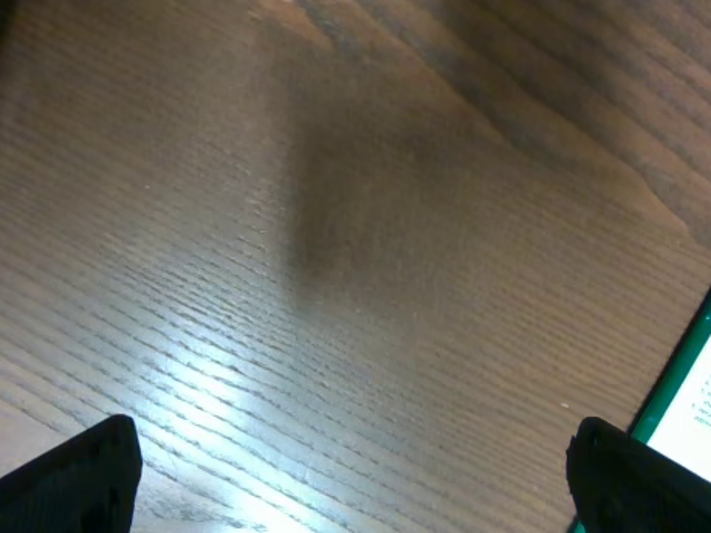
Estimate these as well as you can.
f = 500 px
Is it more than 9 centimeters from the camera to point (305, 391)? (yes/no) yes
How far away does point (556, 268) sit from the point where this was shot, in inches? 7.9 inches
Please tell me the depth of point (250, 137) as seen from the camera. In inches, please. 7.5 inches
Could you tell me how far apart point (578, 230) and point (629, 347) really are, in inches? 2.1 inches
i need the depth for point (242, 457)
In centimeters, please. 20.1 centimeters
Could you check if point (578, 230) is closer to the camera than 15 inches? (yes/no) yes
